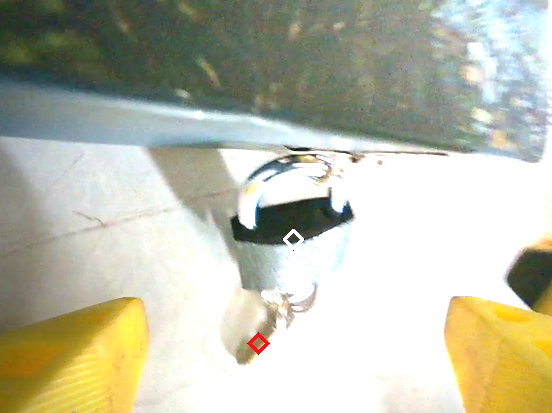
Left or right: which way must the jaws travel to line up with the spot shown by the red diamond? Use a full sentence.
To grasp the spot shown by the red diamond, the jaws have to slide left.
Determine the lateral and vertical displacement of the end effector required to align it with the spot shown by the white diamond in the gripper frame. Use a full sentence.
The gripper is lined up with the spot shown by the white diamond once it moves 0.000 m left and 0.012 m up.
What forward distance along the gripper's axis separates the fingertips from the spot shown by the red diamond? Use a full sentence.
The forward offset of the spot shown by the red diamond from the gripper's fingertips along the approach axis is 0.027 m.
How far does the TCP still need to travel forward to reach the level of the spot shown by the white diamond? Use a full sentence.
The spot shown by the white diamond lies ahead of the gripper tips, along the gripper axis, by 0.014 m.
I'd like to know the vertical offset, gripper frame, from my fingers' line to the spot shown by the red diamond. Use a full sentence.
For the arm to point straight at the spot shown by the red diamond, its up/down shift in the gripper's own frame is 0.039 m down.
